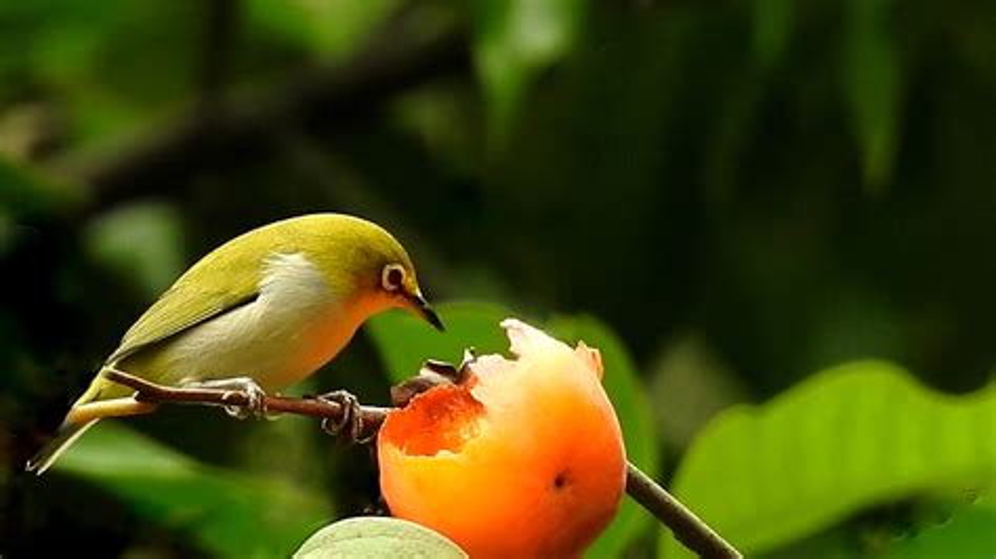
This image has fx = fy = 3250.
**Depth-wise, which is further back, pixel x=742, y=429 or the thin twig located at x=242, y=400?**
pixel x=742, y=429

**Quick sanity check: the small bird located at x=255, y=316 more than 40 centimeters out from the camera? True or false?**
True.

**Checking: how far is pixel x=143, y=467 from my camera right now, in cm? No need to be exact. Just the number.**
115

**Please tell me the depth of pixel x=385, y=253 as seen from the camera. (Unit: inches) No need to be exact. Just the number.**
31

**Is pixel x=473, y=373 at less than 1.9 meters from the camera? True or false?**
True.

